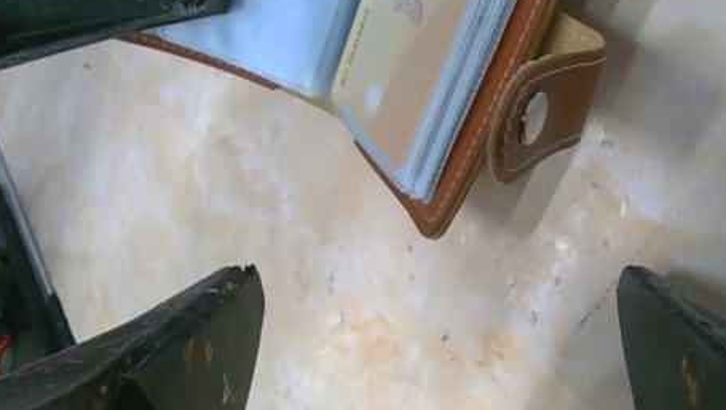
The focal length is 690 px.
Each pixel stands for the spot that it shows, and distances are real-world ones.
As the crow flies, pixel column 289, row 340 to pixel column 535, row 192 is 4.7 inches.
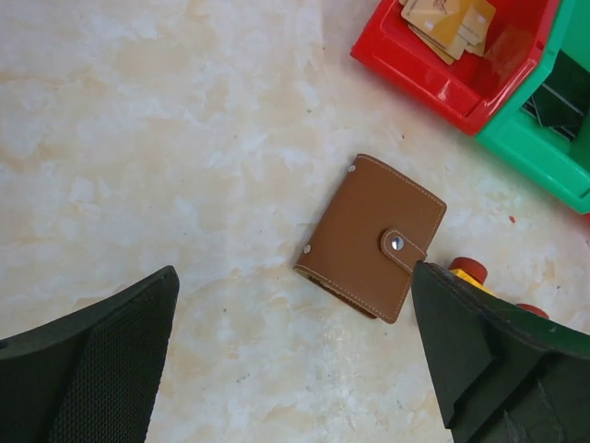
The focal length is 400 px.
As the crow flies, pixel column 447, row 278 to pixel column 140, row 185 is 8.3 inches.
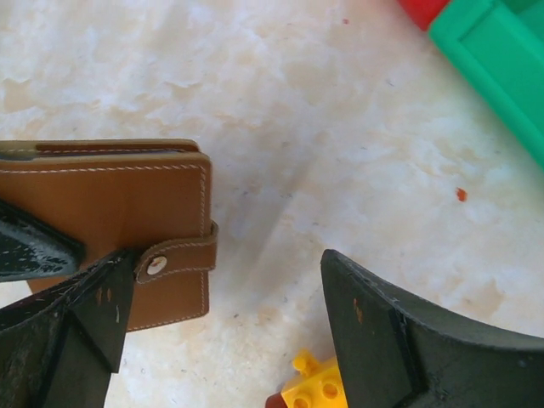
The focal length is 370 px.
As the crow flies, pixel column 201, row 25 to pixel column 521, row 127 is 7.7 inches.
